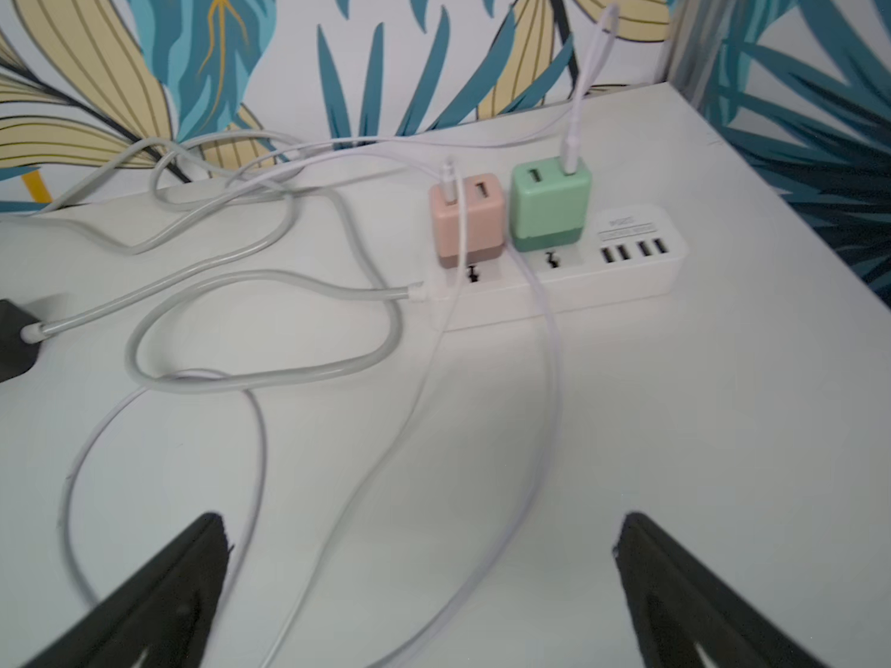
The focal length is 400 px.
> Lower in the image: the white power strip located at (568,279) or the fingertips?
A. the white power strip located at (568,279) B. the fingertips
B
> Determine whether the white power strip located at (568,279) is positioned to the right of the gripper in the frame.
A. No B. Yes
B
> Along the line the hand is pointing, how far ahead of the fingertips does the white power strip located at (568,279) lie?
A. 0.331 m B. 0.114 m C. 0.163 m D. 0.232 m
C
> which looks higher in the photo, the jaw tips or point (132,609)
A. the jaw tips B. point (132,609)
A
